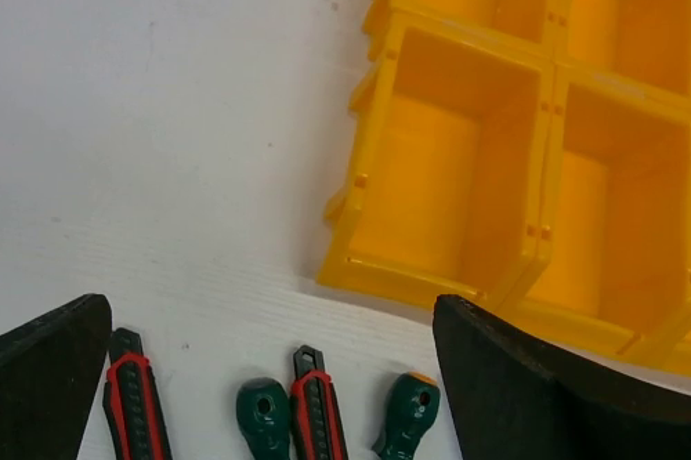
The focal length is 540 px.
To be in line with the green screwdriver at (415, 397), the fingertips should slide 3.3 inches to the right.
Depth-wise, along the approach, the green screwdriver at (415, 397) lies in front of the fingers by 2.4 inches.
